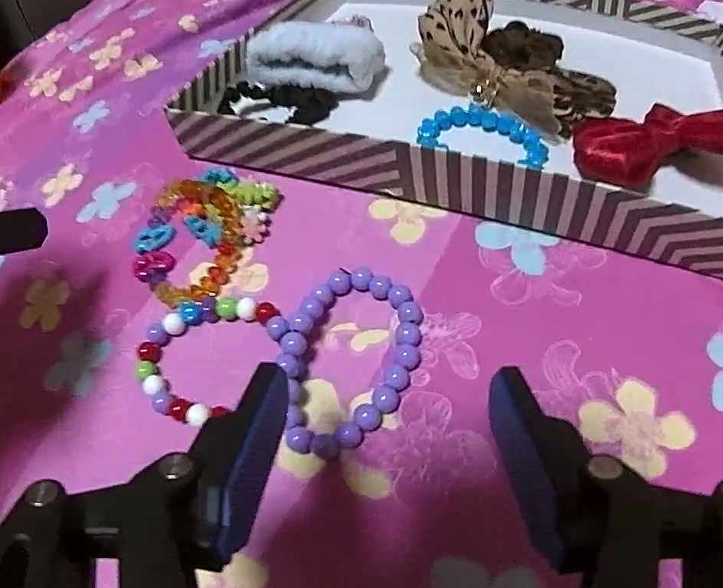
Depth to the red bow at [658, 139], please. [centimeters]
19.0
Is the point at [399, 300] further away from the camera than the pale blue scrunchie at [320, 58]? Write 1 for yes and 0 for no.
0
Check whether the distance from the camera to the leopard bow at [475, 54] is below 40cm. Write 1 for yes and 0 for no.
1
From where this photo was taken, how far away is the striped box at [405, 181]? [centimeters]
20.6
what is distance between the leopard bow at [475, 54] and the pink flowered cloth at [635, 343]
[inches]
7.2
